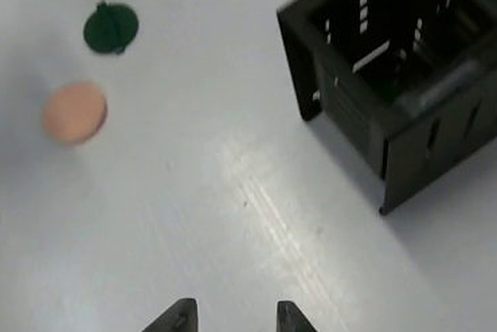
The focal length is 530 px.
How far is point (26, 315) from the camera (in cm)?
43.1
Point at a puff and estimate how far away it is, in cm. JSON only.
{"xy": [74, 112], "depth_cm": 47.1}
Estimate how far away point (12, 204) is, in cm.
46.2
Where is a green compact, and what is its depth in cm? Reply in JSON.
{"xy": [110, 26], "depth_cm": 48.6}
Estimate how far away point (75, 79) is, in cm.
48.4
